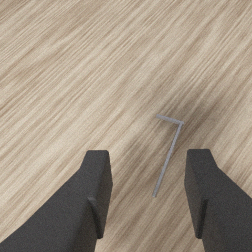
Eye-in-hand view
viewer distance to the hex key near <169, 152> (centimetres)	13
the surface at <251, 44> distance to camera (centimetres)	15
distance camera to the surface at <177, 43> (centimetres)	17
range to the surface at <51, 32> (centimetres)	21
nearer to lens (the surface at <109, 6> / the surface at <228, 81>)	surface at <228, 81>
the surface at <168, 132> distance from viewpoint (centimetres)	14
